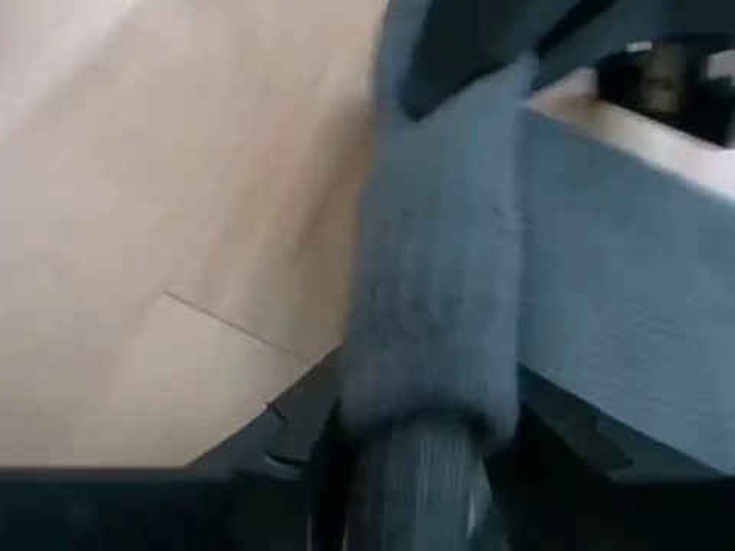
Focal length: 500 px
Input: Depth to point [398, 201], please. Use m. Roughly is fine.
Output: It's about 0.09 m away.
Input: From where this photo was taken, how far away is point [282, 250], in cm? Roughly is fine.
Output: Roughly 12 cm from the viewpoint.
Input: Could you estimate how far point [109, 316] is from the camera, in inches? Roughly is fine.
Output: Approximately 4 in.
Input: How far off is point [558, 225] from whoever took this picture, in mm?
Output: Around 152 mm.
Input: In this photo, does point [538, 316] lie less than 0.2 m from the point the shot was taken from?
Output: Yes
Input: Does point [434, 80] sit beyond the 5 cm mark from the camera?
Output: Yes
